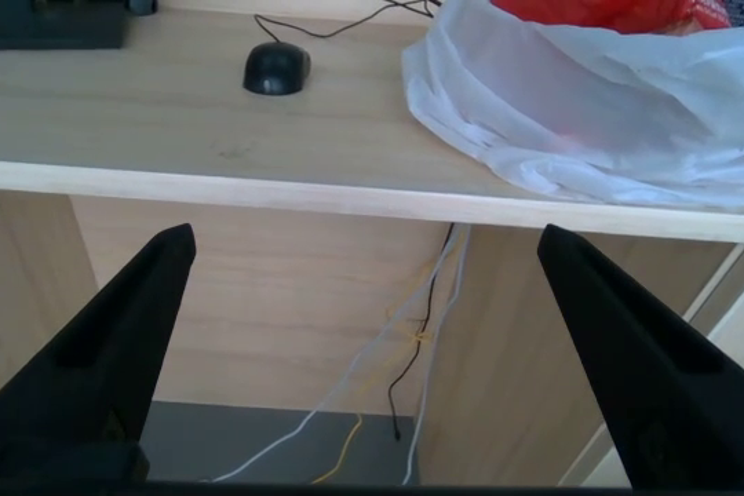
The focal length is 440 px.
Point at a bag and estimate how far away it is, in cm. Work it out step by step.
Pixel: (586, 95)
Edges: (583, 200), (598, 30)
Size in the image = √((598 - 583)² + (200 - 30)²) = 171 px
Real size ≈ 9.3 cm
Depth = focal length · real size / size in the image = 440 · 9.3 / 171 = 23.9 cm
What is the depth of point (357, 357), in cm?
101.5
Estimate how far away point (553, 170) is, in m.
0.25
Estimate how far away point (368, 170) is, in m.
0.27
